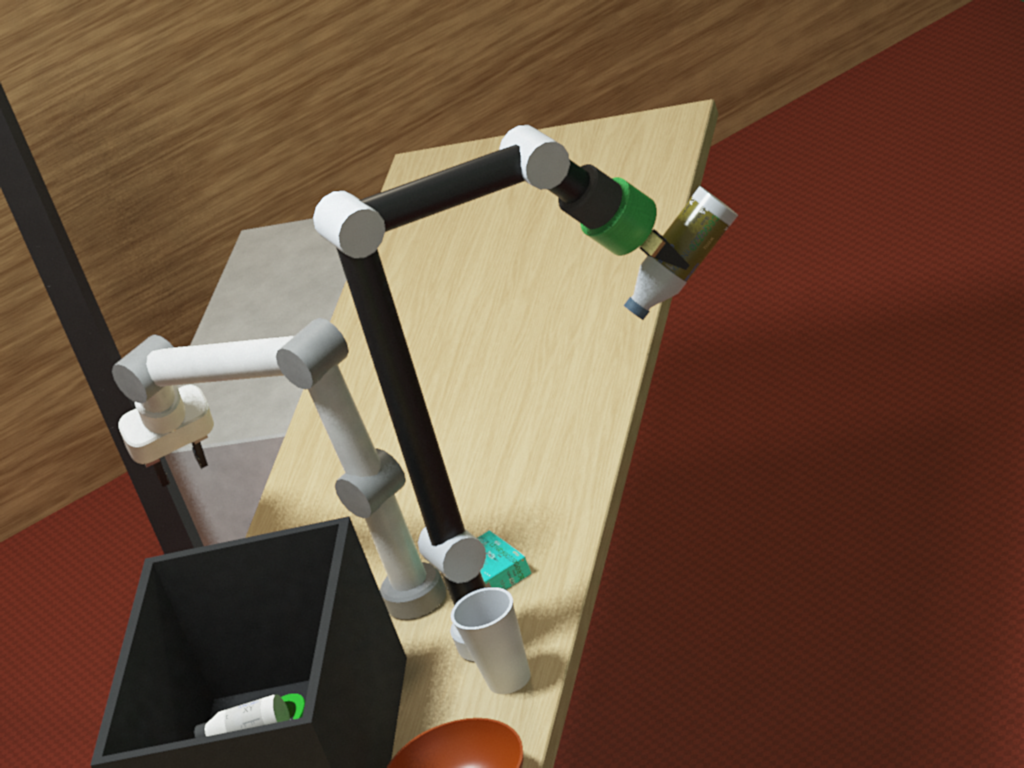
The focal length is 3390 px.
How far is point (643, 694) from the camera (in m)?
5.405
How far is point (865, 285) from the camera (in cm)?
620.2
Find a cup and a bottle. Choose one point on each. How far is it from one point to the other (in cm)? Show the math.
Cup: pixel (493, 638), depth: about 394.8 cm
Bottle: pixel (688, 243), depth: about 399.9 cm
Difference across the image: about 51.6 cm
Depth difference = 399.9 - 394.8 = 5.1 cm
Straight-line distance = sqrt(difference across the image^2 + depth difference^2) = sqrt(51.6^2 + 5.1^2) = 51.9 cm
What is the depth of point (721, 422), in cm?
597.5
